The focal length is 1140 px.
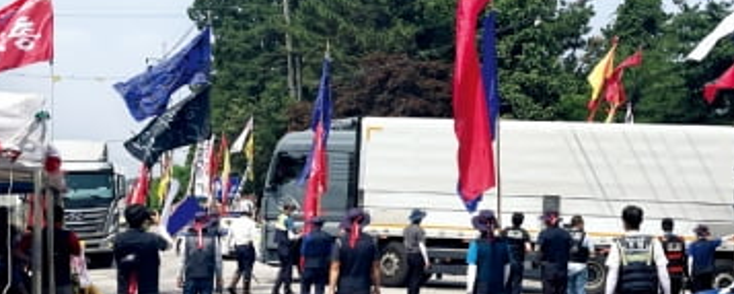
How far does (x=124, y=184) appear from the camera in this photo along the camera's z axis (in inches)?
1313

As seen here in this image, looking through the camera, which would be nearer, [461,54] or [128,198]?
[461,54]

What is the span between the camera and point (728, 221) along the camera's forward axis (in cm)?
2418

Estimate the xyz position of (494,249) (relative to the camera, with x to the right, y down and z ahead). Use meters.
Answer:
(1.41, 1.14, 12.61)

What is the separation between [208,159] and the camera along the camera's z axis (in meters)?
35.4

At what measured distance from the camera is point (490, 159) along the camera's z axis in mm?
13597

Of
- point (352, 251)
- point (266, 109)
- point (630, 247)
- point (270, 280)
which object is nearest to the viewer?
point (630, 247)

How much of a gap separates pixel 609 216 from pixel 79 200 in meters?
13.9

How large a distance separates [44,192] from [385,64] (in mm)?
43126

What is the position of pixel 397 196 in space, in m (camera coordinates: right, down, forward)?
(0.66, 1.06, 24.57)

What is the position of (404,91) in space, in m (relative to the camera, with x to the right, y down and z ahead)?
(1.67, -2.49, 51.38)

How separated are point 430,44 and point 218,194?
666 inches

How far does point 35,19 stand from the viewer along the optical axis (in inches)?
490

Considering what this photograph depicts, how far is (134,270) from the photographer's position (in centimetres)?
1200

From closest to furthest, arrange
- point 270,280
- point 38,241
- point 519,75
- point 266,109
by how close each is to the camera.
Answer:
point 38,241, point 270,280, point 519,75, point 266,109

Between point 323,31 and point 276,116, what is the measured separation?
7.46 meters

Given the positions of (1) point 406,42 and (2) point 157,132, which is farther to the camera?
(1) point 406,42

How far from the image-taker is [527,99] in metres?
50.3

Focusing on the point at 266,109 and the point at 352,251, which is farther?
the point at 266,109

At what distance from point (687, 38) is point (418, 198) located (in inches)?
1282

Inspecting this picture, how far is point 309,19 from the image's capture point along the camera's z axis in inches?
2473

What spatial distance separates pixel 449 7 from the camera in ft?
193

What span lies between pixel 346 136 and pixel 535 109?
2449 centimetres
